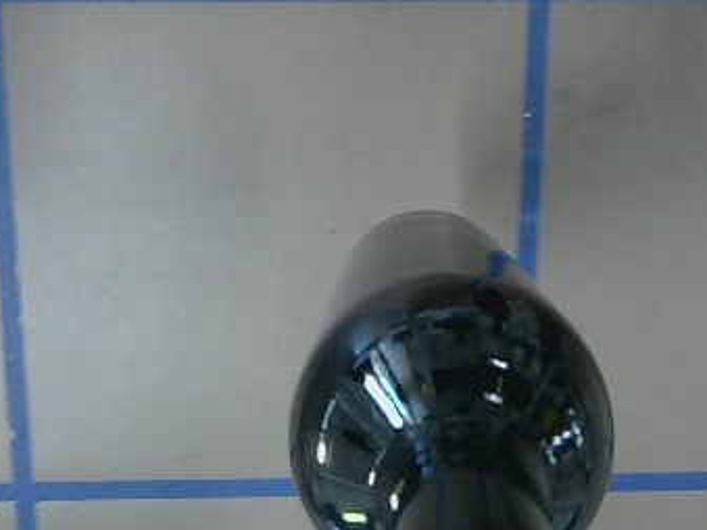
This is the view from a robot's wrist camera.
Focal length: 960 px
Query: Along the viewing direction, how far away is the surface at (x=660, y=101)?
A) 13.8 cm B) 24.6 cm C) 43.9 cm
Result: C) 43.9 cm
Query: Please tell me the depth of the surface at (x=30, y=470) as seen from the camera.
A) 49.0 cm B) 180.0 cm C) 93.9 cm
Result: A) 49.0 cm
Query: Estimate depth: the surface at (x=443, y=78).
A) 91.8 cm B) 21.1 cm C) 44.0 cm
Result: C) 44.0 cm
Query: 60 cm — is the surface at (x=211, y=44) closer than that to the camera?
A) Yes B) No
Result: A) Yes
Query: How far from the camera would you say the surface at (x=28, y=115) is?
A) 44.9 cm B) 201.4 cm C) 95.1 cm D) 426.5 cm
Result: A) 44.9 cm
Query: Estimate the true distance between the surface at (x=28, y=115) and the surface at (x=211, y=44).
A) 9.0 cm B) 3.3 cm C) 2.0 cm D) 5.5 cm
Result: A) 9.0 cm
